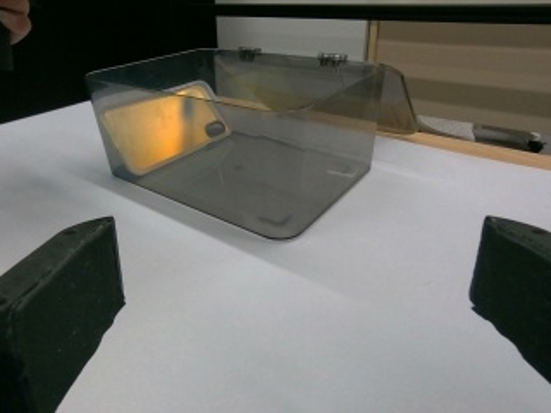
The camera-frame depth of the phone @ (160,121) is 0.287m.
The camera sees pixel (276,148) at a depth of 0.238m.
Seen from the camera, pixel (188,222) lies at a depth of 0.301m.
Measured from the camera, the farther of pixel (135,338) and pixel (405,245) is pixel (405,245).
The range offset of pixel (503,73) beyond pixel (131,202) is 0.901m.
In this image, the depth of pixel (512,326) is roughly 0.085m.
